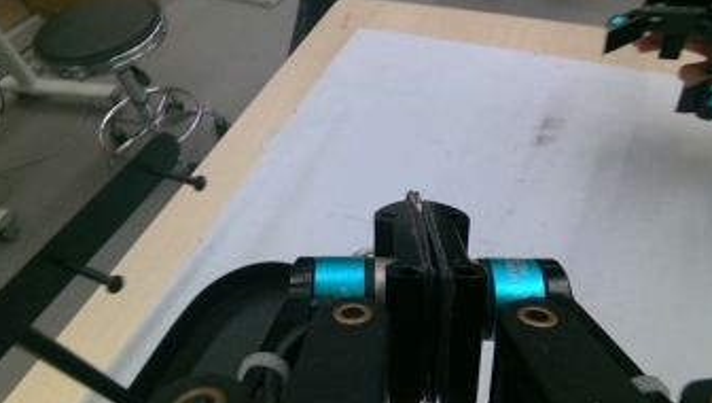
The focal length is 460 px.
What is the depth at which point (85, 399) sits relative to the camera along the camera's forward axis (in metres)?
0.375

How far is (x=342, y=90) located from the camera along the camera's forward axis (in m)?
0.587

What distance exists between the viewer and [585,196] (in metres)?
0.443

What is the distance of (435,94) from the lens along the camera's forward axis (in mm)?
563

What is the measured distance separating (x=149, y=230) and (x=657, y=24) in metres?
0.528

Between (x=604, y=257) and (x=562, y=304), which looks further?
(x=604, y=257)

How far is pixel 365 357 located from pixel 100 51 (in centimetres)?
122.9

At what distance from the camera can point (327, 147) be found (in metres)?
0.524

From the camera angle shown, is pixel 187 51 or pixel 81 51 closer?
pixel 81 51

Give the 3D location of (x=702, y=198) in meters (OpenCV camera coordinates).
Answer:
(0.334, -0.003, 0.428)

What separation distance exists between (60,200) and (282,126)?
1229 mm

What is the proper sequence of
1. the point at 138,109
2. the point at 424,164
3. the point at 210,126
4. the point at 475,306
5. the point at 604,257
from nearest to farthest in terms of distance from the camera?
1. the point at 475,306
2. the point at 604,257
3. the point at 424,164
4. the point at 138,109
5. the point at 210,126

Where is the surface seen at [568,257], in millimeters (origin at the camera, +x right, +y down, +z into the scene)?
(191, 50, 403)

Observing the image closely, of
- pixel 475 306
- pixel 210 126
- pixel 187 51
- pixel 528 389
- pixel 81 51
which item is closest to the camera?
pixel 528 389

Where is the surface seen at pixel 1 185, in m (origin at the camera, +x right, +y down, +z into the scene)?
(-1.146, -0.050, 1.523)

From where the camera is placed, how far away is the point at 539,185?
1.502 feet

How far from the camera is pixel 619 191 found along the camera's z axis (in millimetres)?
442

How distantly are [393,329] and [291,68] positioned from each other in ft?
2.030

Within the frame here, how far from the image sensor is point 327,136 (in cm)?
53.6

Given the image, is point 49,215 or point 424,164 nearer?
point 424,164

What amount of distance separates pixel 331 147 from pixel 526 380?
47.3 cm

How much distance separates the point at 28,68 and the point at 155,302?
176.9 centimetres

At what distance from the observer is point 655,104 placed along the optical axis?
0.513 metres
